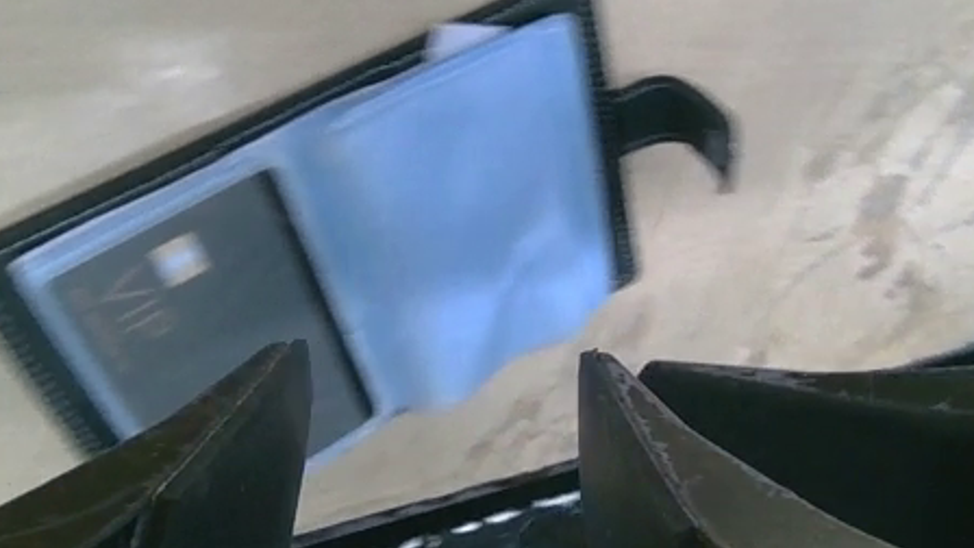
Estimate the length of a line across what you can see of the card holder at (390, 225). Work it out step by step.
Physical size ≈ 19.1 cm
Edge pixels: (42, 395), (707, 98)
Size in pixels = sqrt((707 - 42)^2 + (395 - 98)^2) = 728 px
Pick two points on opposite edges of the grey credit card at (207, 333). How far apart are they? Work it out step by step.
Physical size ≈ 5.6 cm
Edge pixels: (85, 390), (315, 285)
Size in pixels = sqrt((315 - 85)^2 + (390 - 285)^2) = 253 px
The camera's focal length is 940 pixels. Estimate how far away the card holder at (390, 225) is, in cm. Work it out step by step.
Depth = focal length * physical size / size in pixels = 940 * 19.1 / 728 = 24.7 cm
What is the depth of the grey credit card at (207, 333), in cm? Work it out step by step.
Depth = focal length * physical size / size in pixels = 940 * 5.6 / 253 = 20.8 cm
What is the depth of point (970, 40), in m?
0.33
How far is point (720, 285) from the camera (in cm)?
32.3
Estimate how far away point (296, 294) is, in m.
0.23
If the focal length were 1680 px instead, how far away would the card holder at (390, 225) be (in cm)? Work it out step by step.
Depth = focal length * physical size / size in pixels = 1680 * 19.1 / 728 = 44.1 cm
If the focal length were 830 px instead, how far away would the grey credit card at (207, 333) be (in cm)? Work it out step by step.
Depth = focal length * physical size / size in pixels = 830 * 5.6 / 253 = 18.4 cm
